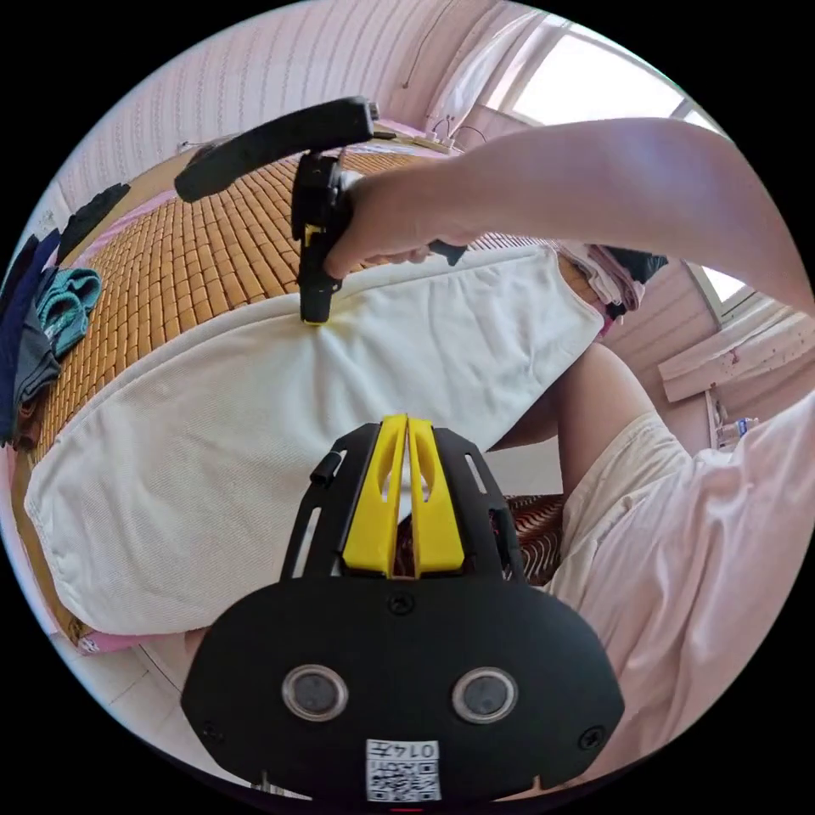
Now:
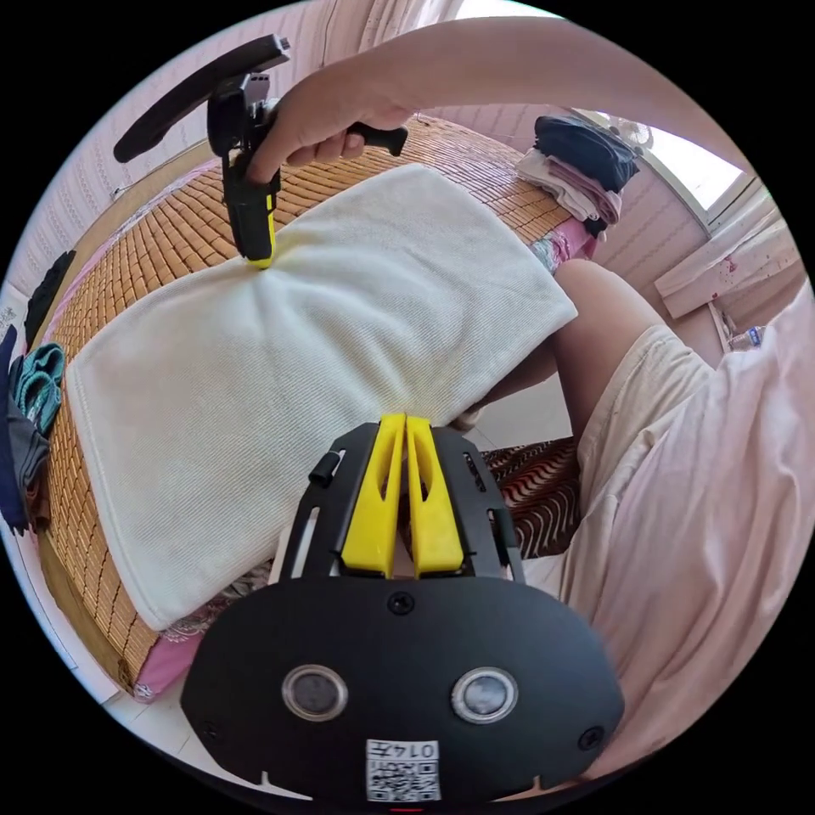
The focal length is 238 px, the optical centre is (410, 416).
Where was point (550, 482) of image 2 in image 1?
[538, 528]
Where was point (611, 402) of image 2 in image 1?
[600, 470]
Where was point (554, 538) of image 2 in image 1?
[536, 574]
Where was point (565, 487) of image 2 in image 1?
[551, 534]
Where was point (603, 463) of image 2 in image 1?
[586, 518]
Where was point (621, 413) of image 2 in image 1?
[607, 479]
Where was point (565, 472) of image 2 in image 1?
[552, 522]
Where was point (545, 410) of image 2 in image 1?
[533, 467]
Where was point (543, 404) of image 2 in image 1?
[532, 461]
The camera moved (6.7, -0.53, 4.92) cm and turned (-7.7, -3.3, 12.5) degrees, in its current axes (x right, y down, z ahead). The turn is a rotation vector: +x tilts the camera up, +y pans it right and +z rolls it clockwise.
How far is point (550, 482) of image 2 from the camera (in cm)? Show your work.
Same point in image 1: (538, 528)
Lens distortion: too large to triangulate
Estimated depth ≈ 30.3 cm
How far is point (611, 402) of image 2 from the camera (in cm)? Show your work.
Same point in image 1: (600, 470)
Lens distortion: too large to triangulate
Estimated depth ≈ 22.6 cm
